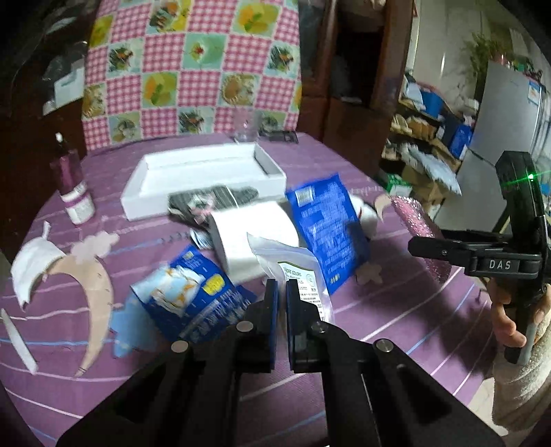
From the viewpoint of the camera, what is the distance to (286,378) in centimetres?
15.2

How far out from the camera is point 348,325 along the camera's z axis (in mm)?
199

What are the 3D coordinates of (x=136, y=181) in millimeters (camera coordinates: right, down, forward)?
(-271, -94, 324)

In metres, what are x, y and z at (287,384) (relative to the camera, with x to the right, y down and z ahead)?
(0.006, 0.134, 0.148)

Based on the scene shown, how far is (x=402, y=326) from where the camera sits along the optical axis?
19.9 cm

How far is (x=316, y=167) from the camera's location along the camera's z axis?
49.3cm

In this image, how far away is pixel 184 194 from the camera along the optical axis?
0.863 feet

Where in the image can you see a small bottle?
[72, 192]

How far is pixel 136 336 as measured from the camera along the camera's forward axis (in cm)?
15.4

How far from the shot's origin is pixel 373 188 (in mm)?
451

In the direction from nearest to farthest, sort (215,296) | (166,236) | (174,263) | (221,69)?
1. (215,296)
2. (174,263)
3. (166,236)
4. (221,69)

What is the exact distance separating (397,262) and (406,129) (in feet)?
3.902

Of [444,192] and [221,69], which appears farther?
[444,192]

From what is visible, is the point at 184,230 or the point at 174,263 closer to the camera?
the point at 174,263

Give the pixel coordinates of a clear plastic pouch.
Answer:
[293, 264]

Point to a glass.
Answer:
(244, 128)

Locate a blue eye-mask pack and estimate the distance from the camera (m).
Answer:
[193,298], 0.196 m

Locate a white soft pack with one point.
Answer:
(252, 231)

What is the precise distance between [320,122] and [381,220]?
573 mm

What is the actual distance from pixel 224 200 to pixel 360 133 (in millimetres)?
812

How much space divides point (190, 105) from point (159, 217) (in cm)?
45.1

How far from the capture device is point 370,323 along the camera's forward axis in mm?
201

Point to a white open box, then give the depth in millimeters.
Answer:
(198, 171), 411 millimeters
